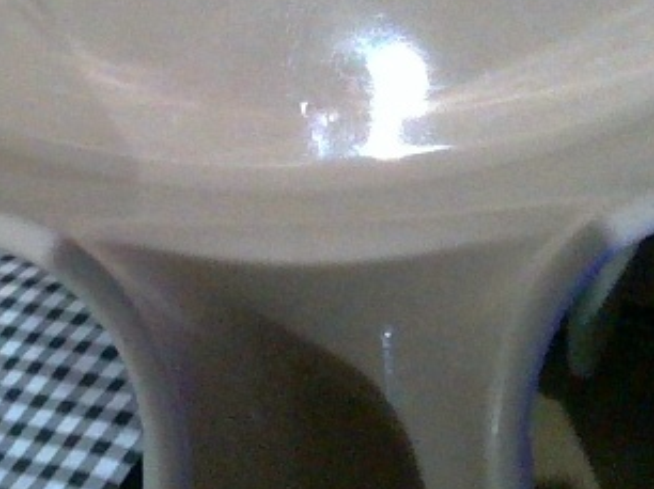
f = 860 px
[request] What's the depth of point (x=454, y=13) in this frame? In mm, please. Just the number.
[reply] 139
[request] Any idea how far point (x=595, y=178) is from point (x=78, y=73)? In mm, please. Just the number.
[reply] 84
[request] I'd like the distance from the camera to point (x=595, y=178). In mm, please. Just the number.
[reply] 125
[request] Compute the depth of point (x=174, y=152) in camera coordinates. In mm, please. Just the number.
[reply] 137
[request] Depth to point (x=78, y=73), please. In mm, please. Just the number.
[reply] 141
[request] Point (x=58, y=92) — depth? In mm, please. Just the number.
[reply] 140
